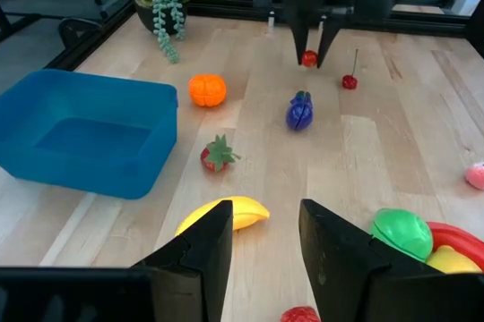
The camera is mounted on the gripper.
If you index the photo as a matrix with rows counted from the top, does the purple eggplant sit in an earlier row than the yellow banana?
yes
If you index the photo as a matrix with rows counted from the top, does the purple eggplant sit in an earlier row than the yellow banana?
yes
